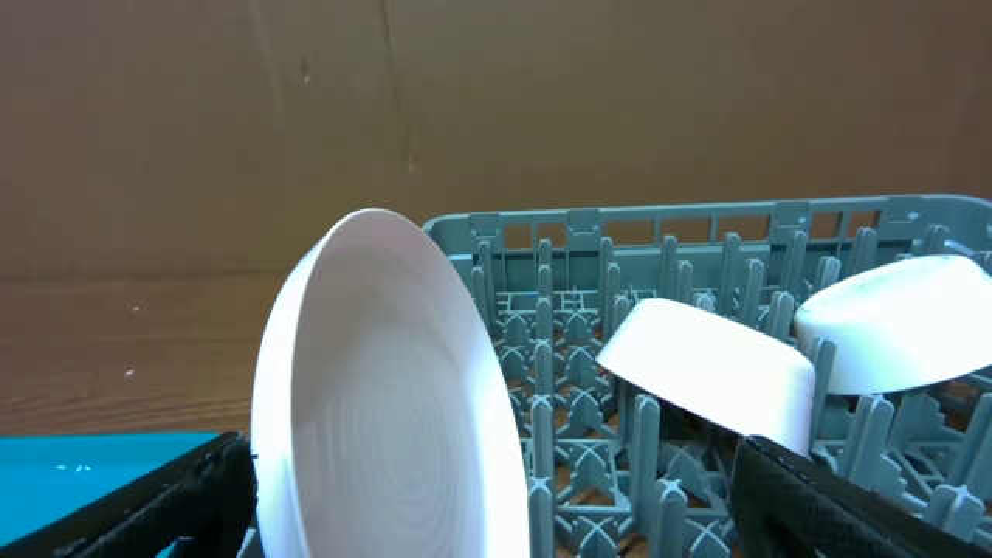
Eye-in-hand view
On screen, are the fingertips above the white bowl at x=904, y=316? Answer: no
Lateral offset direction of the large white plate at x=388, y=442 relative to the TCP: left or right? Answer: left
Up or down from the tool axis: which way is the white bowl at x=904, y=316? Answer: down
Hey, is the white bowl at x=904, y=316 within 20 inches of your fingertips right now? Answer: yes
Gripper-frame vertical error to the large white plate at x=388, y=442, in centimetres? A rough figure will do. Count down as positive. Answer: 7
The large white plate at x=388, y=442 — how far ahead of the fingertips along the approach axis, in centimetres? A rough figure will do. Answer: 8
